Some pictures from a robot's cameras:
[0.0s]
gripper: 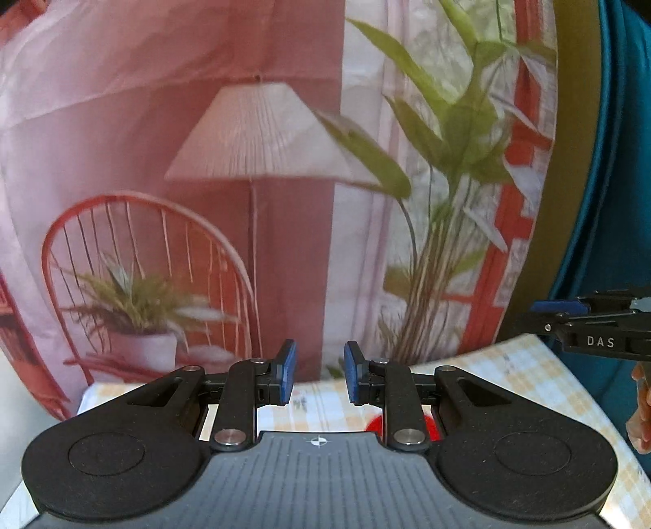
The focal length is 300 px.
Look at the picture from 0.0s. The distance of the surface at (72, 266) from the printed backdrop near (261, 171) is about 14 in.
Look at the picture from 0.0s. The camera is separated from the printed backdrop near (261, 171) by 15 in.
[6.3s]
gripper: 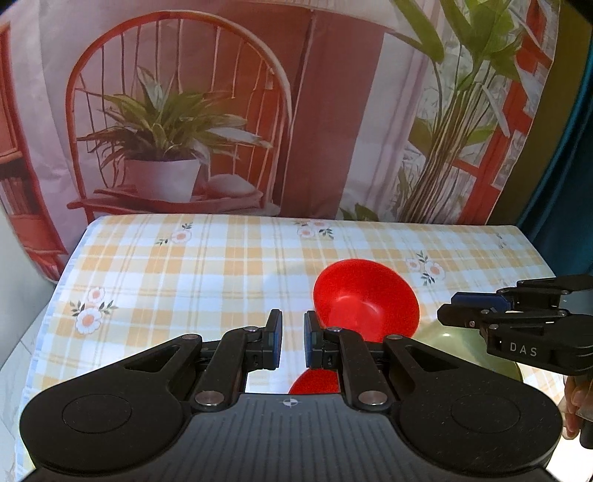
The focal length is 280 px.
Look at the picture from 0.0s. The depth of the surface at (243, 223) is 16 in.
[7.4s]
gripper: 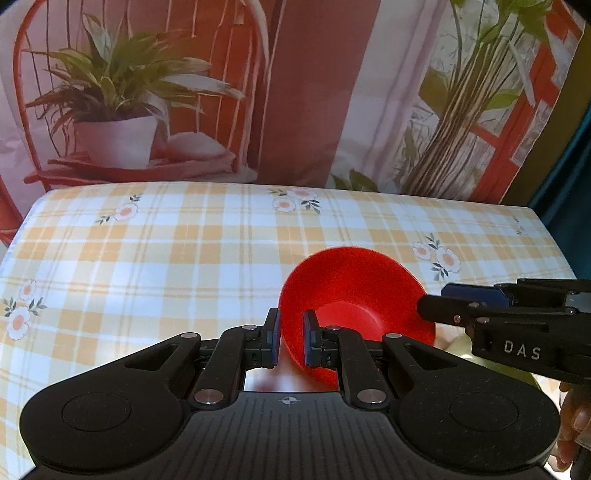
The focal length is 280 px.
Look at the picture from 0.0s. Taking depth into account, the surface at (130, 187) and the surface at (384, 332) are 19 in apart.
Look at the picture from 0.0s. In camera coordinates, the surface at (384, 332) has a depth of 22 in.
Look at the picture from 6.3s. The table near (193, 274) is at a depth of 13 in.
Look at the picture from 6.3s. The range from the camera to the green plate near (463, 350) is 11 in.
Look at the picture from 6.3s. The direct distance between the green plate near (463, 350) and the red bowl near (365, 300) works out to 6 in.
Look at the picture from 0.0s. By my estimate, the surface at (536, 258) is 21 in from the camera.
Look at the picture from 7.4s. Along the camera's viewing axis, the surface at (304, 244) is 11 in out.
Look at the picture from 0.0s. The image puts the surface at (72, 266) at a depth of 15 in.
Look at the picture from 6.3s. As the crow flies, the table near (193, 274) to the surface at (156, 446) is 12 in.
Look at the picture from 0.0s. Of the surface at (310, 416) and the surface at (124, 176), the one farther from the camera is the surface at (310, 416).
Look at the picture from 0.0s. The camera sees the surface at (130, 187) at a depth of 14 in.
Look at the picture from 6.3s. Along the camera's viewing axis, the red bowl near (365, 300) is 13 in out.
